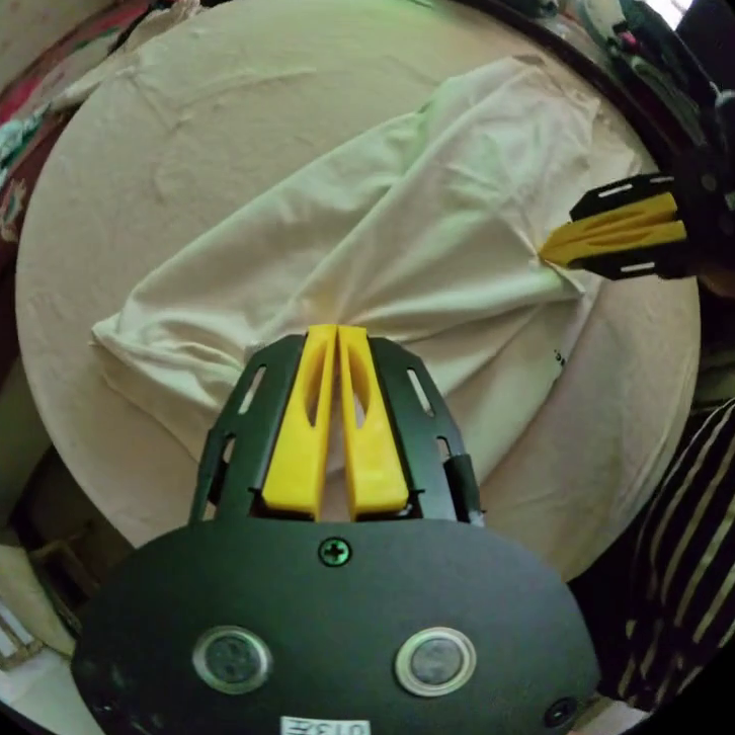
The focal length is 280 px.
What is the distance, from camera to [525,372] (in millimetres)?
182

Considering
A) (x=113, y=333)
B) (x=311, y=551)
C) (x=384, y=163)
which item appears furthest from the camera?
(x=384, y=163)

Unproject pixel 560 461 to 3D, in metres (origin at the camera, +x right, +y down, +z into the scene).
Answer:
(0.157, 0.079, 0.198)

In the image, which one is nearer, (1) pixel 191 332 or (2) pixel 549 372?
(1) pixel 191 332

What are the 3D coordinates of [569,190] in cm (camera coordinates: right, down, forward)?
(20.8, -16.5, 20.7)

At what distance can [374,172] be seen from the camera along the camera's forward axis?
181 millimetres

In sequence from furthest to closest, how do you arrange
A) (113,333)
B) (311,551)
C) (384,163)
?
(384,163) > (113,333) > (311,551)

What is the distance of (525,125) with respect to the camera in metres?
0.21

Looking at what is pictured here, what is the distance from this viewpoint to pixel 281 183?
16.8 centimetres

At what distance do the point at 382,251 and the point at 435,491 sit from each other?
0.15 meters

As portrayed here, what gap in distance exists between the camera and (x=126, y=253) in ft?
0.51

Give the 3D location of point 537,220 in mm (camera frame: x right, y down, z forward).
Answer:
(145, -116, 193)

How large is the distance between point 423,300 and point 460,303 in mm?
23

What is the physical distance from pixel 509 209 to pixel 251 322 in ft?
0.67

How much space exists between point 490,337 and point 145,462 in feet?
0.80

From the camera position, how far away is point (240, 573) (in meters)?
0.04

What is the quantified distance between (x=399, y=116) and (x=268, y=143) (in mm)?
123

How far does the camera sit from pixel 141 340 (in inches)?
5.50

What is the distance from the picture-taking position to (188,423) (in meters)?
0.15

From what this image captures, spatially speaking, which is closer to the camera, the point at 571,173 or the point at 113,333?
the point at 113,333

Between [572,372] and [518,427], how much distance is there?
7.9 centimetres

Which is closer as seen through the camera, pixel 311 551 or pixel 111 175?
pixel 311 551

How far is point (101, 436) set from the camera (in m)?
0.14
